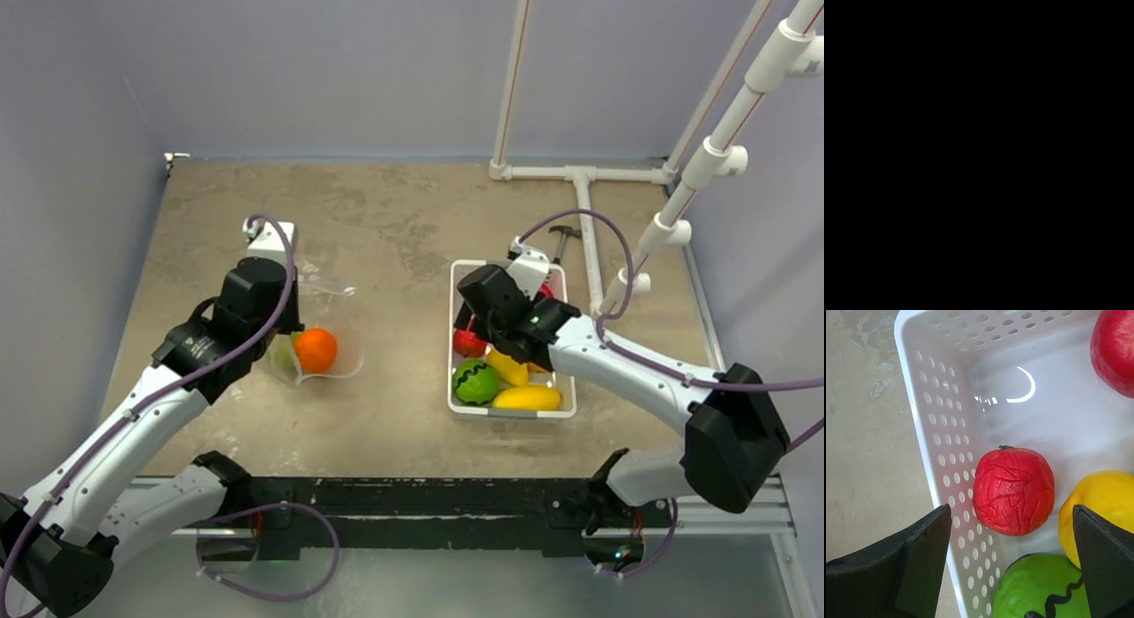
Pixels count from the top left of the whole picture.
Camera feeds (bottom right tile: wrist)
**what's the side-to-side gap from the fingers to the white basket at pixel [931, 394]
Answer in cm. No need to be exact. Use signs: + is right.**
-6

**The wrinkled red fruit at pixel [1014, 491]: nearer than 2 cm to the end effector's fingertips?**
no

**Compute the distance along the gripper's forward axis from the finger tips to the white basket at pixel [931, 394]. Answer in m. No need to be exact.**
0.09

